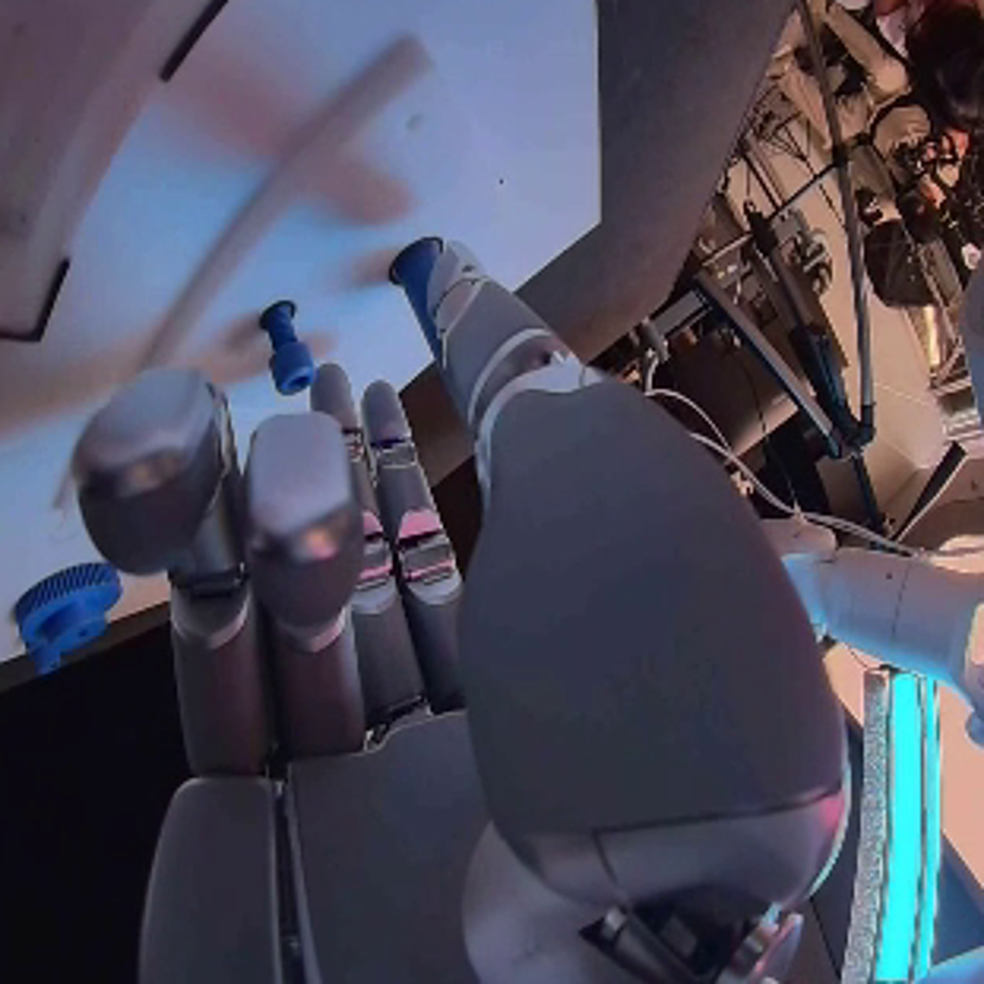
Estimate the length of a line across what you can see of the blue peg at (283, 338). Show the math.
True size ≈ 2.3 cm
Edge pixels: (273, 306), (301, 390)
Size in the image = √((301 − 273)² + (390 − 306)²) = 89 px
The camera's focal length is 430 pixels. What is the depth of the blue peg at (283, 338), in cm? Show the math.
Depth = focal length × true size / size in the image = 430 × 2.3 / 89 = 11.1 cm
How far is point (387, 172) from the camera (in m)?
0.108
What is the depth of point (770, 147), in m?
2.093
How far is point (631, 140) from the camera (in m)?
0.180
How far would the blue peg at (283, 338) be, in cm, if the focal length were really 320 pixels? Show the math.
Depth = focal length × true size / size in the image = 320 × 2.3 / 89 = 8.3 cm
